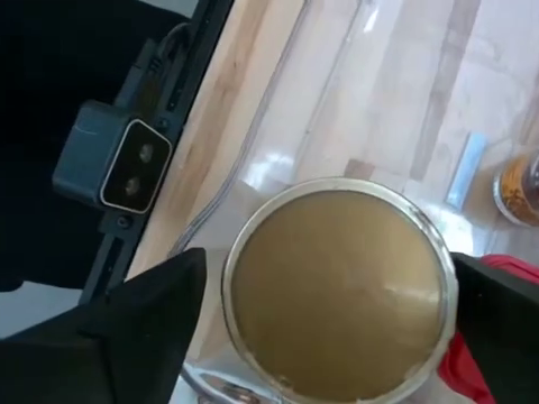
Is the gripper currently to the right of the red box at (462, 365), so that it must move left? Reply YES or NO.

NO

